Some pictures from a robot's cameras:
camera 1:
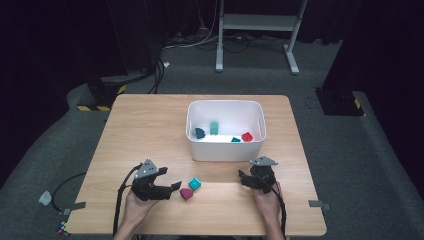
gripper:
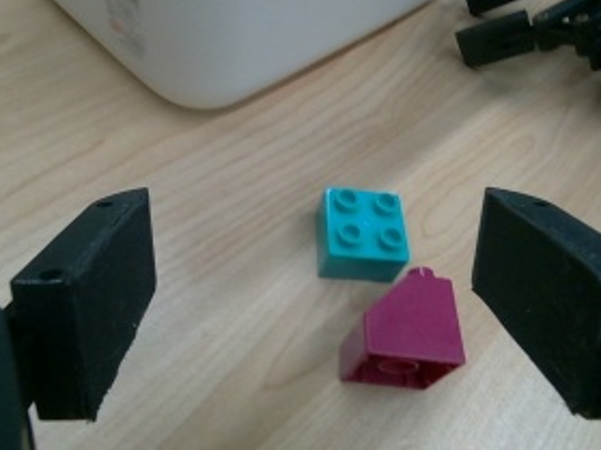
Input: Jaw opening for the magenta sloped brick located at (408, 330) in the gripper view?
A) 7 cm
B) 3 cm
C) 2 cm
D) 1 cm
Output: B
